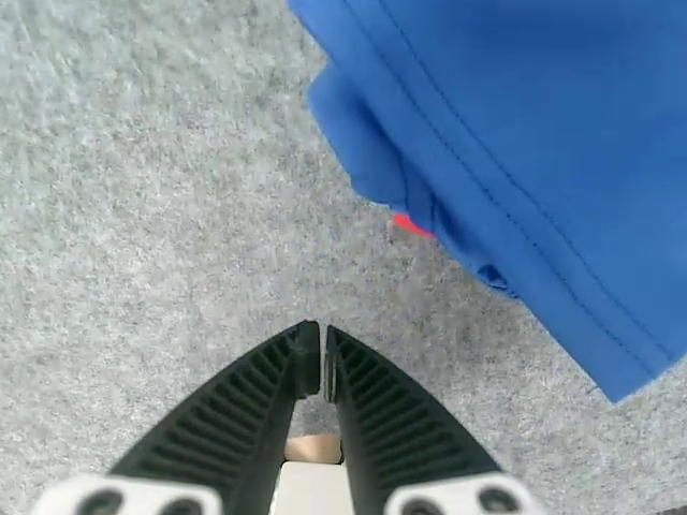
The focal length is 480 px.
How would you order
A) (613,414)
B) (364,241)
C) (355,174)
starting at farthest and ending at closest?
1. (613,414)
2. (364,241)
3. (355,174)

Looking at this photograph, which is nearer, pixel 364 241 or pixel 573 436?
pixel 364 241

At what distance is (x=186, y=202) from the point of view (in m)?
0.213

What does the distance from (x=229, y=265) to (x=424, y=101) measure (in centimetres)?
13.1

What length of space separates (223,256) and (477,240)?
127 mm

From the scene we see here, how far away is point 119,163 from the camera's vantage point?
20.7cm

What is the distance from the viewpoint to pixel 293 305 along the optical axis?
234 mm

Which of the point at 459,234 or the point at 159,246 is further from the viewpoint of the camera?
the point at 159,246

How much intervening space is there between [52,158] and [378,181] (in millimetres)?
150

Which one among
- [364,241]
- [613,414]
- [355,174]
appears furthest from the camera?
[613,414]

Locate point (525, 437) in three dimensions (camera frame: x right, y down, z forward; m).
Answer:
(0.093, 0.097, 0.263)

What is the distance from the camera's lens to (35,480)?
288 mm

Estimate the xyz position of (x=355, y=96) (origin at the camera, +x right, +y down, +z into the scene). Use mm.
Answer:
(1, -45, 135)

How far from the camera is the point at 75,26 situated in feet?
0.605

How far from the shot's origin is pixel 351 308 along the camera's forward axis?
0.233 m

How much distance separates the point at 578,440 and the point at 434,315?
0.114 meters

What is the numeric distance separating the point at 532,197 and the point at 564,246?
0.051ft

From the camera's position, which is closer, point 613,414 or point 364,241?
point 364,241

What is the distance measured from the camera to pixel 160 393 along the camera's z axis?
25.9cm

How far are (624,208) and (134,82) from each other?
7.09 inches

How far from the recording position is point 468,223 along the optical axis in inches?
5.33

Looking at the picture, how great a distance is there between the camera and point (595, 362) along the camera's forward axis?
0.449ft

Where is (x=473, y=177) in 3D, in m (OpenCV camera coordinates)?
(0.033, -0.022, 0.133)
